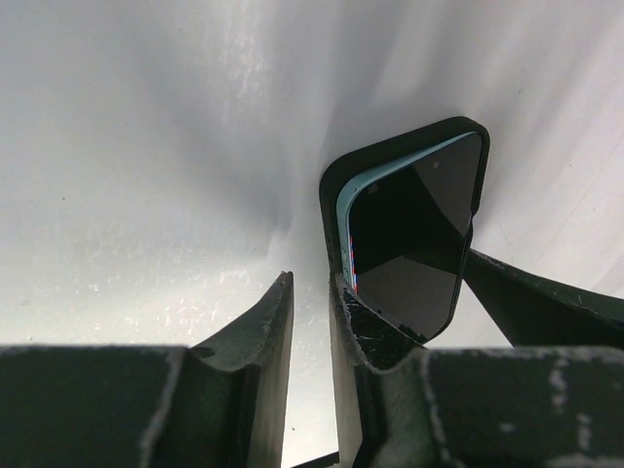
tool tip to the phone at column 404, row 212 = 0.046 m
